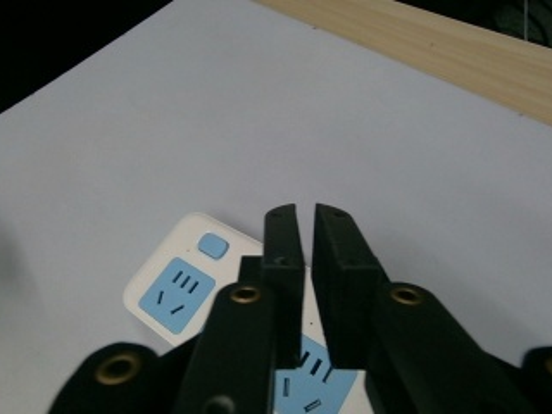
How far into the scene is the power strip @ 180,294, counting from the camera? I'd estimate 20.3 cm.
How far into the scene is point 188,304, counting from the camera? I'd estimate 19.8 cm.
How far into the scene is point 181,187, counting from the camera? I'd estimate 28.5 cm.
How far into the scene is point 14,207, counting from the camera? I'd estimate 31.7 cm.
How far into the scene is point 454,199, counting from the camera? I'd estimate 22.8 cm.
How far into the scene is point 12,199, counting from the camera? I'd estimate 32.3 cm.
